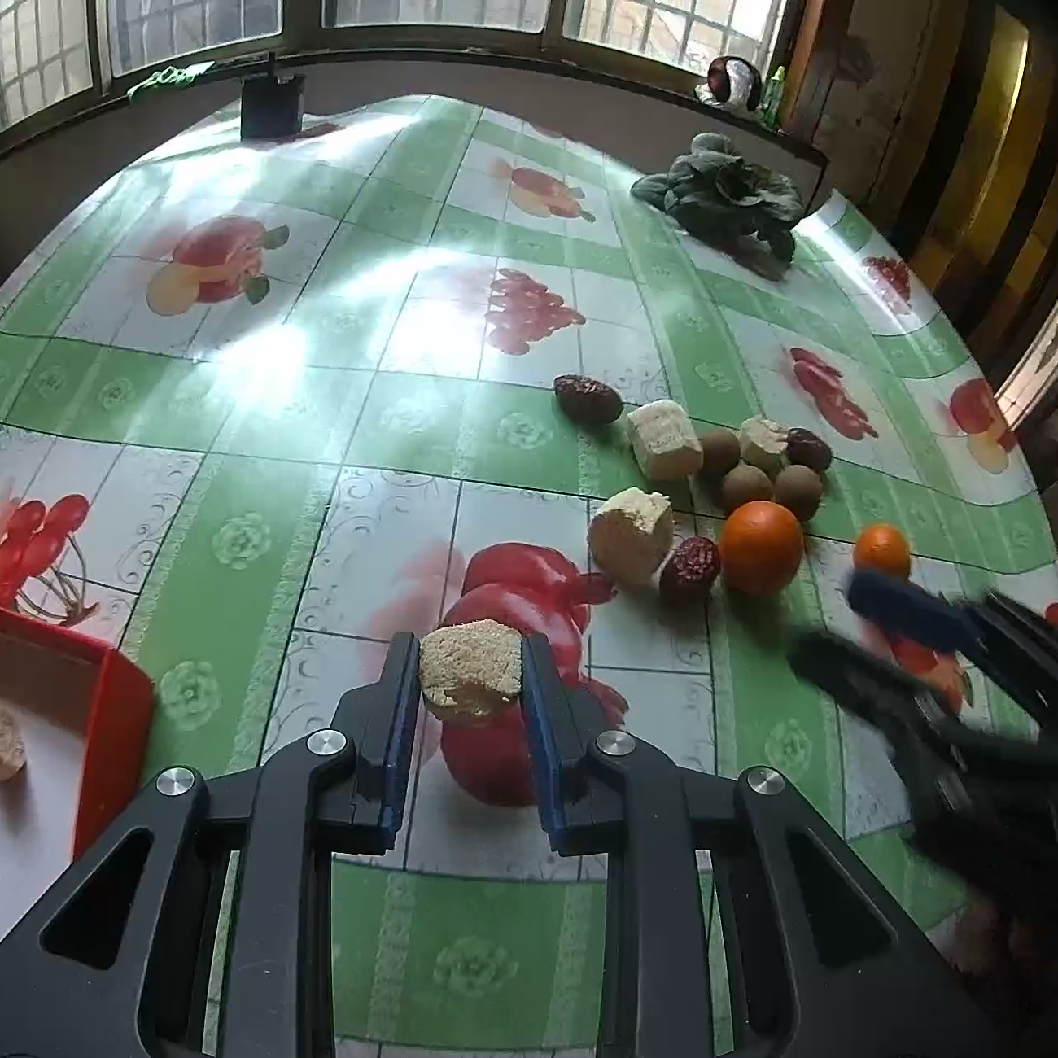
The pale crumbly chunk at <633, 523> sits 15.5 centimetres from the camera.
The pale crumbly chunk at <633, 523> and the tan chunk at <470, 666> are 7.6 centimetres apart.
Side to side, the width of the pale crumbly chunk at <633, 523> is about 2.7 centimetres.
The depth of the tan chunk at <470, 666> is 11.2 centimetres.
